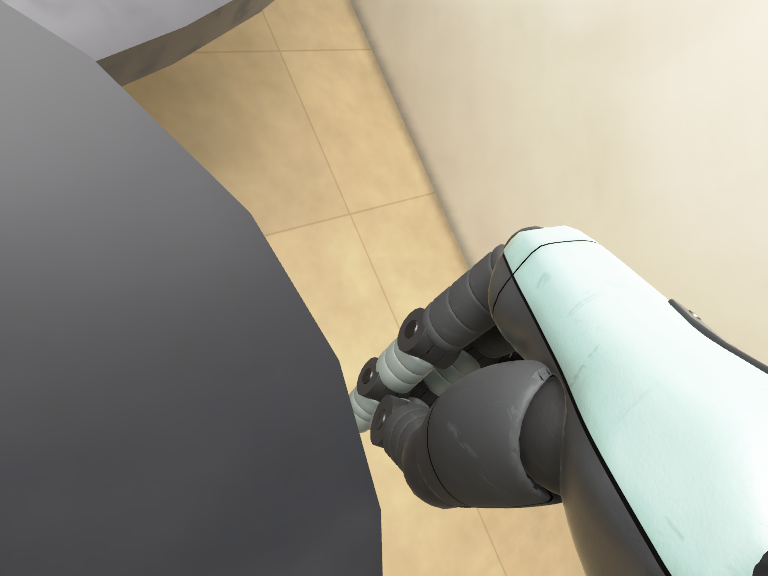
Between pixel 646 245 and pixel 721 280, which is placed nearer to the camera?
pixel 721 280

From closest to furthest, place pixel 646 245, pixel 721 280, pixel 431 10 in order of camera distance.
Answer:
pixel 721 280
pixel 646 245
pixel 431 10

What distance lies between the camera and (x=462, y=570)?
1.156m

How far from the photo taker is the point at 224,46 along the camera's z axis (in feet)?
4.003

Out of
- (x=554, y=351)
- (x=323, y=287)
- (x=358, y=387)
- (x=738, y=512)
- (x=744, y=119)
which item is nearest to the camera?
(x=738, y=512)

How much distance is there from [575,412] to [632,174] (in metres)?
1.073

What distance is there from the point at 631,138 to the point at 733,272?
31.1 cm

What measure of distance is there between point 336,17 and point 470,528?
137.3 cm

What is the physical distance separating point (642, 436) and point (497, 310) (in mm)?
54

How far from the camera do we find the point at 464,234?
1.411 m

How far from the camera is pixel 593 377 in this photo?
3.42 inches

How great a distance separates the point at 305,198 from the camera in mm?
1218

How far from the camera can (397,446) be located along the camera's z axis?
5.84 inches

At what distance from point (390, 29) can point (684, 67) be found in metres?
0.777

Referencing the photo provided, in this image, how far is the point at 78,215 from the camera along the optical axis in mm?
36

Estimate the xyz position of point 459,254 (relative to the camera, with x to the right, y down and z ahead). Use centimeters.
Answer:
(20.9, -9.3, 143.1)

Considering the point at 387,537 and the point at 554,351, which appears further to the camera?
the point at 387,537

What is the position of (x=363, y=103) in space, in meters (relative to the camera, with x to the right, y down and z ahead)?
(-0.056, -0.500, 1.403)

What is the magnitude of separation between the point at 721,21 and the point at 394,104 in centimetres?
81.4

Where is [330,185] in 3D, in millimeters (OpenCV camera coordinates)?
(-131, -251, 1267)

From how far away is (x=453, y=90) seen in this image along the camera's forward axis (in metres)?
1.300

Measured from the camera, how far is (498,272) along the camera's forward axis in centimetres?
13.3
